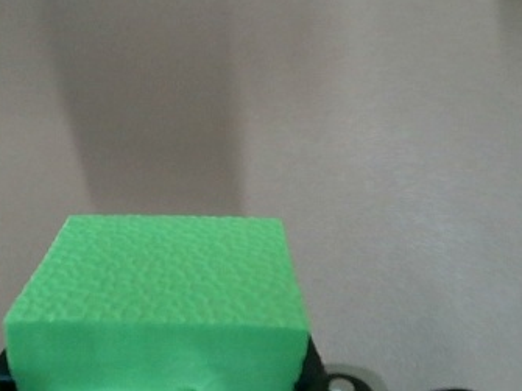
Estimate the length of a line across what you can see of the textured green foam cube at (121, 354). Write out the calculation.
True size ≈ 5.7 cm
Endpoints: (8, 354), (303, 354)
Size in the image = 303 - 8 = 295 px
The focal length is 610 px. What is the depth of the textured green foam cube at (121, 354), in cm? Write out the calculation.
Distance = focal length * true size / size in the image = 610 * 5.7 / 295 = 11.8 cm
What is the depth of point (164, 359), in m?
0.115
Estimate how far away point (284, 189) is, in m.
0.241
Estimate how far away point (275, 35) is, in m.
0.229
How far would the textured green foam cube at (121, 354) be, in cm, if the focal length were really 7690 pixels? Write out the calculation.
Distance = focal length * true size / size in the image = 7690 * 5.7 / 295 = 148.6 cm
